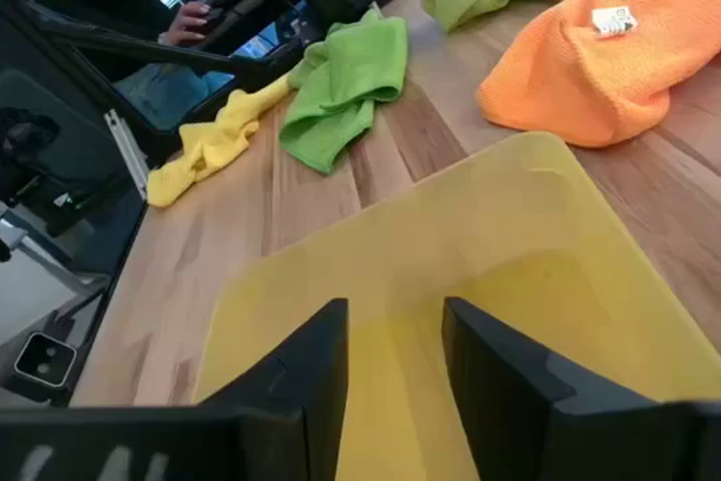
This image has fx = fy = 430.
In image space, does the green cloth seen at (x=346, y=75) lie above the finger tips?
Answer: Yes.
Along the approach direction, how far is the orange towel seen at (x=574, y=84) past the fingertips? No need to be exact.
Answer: In the pointing direction, the distance still to close between the jaws and the orange towel seen at (x=574, y=84) is 18 centimetres.
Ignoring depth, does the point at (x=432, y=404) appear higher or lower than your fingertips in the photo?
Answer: In the photo, the point at (x=432, y=404) appears lower than the fingertips.
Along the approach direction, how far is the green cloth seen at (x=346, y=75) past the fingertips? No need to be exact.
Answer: In the pointing direction, the distance still to close between the jaws and the green cloth seen at (x=346, y=75) is 38 centimetres.
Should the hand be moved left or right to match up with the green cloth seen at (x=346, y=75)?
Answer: To center on the green cloth seen at (x=346, y=75), the arm must translate left.
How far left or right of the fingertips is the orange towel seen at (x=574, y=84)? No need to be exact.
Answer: The arm's lateral step to align the jaws with the orange towel seen at (x=574, y=84) is 12 centimetres right.
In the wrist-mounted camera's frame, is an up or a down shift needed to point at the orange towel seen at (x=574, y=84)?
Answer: From the wrist cam's viewpoint, getting the tool on the orange towel seen at (x=574, y=84) means going up.
